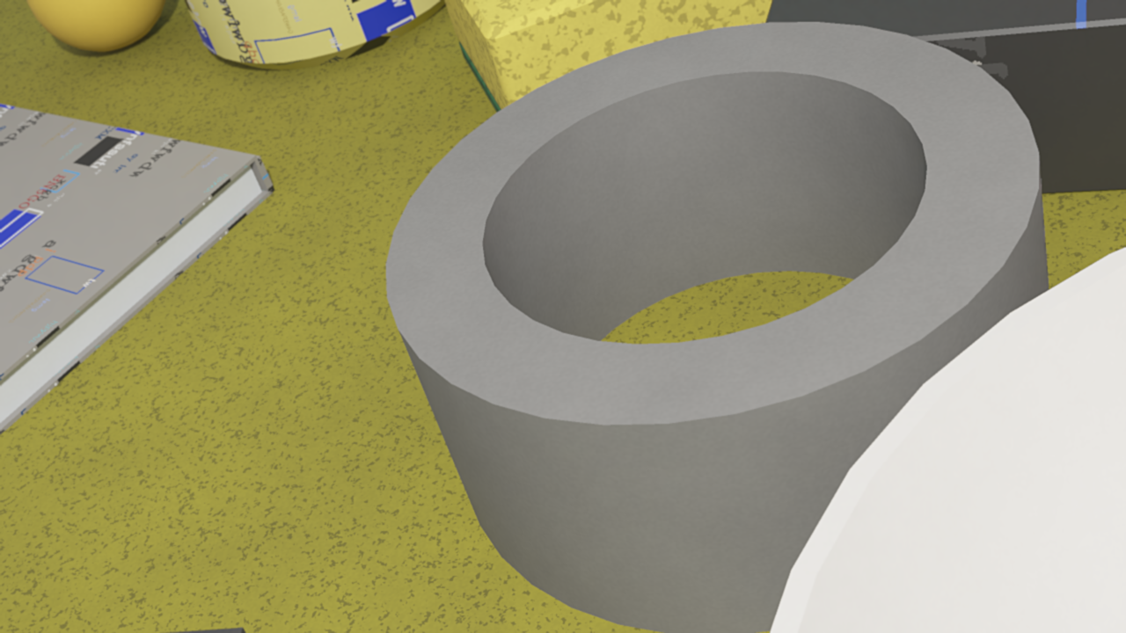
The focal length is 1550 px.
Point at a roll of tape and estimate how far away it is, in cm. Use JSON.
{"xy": [672, 207], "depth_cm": 30.9}
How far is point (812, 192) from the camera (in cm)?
30.2
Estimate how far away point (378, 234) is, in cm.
36.7
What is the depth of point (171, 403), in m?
0.34
